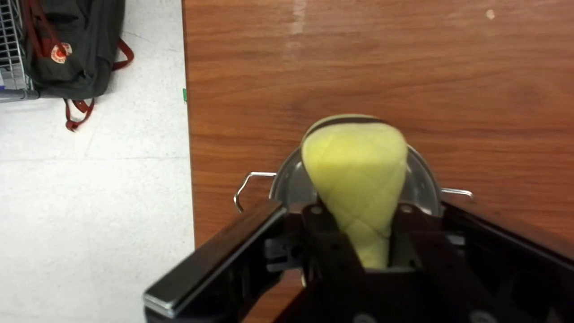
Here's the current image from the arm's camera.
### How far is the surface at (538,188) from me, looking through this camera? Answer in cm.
20.7 cm

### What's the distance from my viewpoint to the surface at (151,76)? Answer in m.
1.002 m

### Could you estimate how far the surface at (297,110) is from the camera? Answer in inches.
8.7 in

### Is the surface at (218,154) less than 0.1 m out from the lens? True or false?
false

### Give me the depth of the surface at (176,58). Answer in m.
0.981 m

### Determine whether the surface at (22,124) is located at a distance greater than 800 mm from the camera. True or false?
true

